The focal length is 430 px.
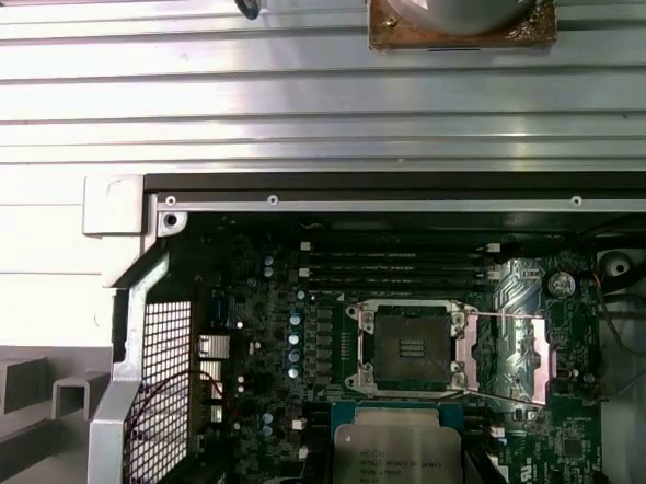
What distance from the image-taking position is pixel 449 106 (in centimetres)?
37.2

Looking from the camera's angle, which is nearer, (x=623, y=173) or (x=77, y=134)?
(x=623, y=173)

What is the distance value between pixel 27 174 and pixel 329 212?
0.34m

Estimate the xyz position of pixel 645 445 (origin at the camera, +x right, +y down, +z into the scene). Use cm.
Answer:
(25.1, 15.8, 32.3)

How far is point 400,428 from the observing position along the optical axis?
13.2 centimetres

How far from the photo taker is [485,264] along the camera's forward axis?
0.32m

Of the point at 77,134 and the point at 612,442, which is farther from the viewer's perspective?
the point at 77,134

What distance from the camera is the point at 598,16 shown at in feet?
1.20

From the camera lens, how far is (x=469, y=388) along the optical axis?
317 millimetres

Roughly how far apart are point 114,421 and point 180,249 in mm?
89

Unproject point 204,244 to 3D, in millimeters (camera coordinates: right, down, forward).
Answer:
(-73, 2, 267)

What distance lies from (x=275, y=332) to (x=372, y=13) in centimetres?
28.4

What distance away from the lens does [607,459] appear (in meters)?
0.32

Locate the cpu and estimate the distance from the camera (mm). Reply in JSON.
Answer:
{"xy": [389, 460], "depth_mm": 131}

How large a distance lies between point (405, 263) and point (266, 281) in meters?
0.11

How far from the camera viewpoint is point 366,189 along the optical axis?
0.657 ft

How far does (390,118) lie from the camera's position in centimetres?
37.5

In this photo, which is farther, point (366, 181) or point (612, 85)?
point (612, 85)
